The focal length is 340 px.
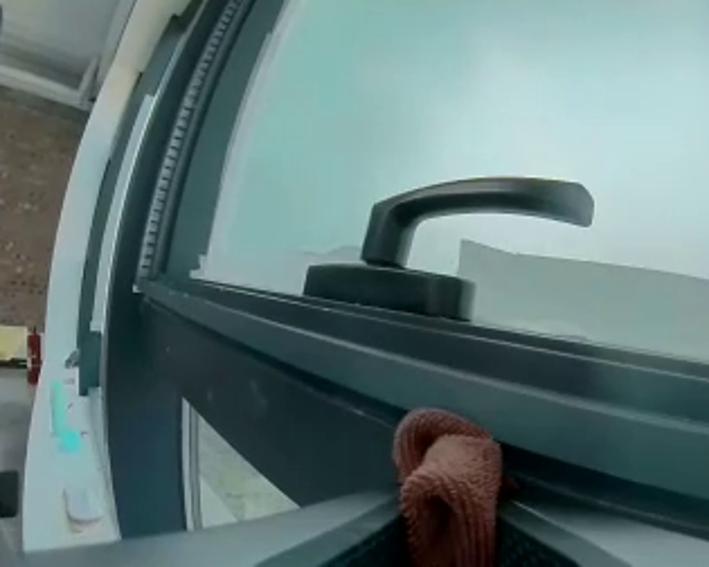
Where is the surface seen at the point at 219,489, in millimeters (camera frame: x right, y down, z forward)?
(-229, 312, 491)

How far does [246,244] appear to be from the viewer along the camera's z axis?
1.330 ft

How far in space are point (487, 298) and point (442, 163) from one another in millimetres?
97

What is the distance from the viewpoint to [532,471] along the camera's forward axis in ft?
0.291

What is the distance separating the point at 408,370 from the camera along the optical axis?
0.104m

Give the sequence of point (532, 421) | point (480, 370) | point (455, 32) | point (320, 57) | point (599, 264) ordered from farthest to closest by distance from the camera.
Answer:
point (320, 57) → point (455, 32) → point (599, 264) → point (480, 370) → point (532, 421)

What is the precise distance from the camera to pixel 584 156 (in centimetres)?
14.6

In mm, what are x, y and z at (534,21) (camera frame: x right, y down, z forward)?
(106, -182, 181)

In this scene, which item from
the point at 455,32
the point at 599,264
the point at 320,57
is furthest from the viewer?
the point at 320,57

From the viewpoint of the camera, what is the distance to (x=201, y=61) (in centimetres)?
47.4

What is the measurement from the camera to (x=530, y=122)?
17.2 centimetres

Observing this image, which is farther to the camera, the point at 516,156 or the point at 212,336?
the point at 212,336

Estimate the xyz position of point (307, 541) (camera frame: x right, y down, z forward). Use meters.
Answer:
(-0.013, 0.053, 0.062)

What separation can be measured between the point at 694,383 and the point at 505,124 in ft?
0.580

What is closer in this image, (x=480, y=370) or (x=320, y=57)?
(x=480, y=370)

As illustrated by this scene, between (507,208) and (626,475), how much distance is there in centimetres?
10.9

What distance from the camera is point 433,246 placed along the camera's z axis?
204mm

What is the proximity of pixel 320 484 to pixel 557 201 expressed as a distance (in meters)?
0.162

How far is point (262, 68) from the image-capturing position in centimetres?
50.7

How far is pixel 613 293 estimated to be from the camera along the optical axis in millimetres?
125

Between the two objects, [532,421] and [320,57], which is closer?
[532,421]

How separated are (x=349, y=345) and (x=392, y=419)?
0.111 feet

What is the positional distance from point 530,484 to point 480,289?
0.359 ft
